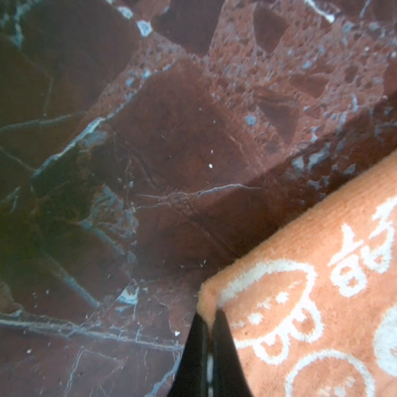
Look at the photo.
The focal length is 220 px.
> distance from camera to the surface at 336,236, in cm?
approximately 10.0 centimetres
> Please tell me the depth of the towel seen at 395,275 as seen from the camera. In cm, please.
approximately 10.5 centimetres
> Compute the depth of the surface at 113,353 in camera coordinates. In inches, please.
approximately 5.1 inches
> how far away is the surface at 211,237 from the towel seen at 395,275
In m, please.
approximately 0.093 metres
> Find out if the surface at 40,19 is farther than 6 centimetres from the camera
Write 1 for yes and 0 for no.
1
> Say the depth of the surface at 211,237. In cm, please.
approximately 11.4 centimetres
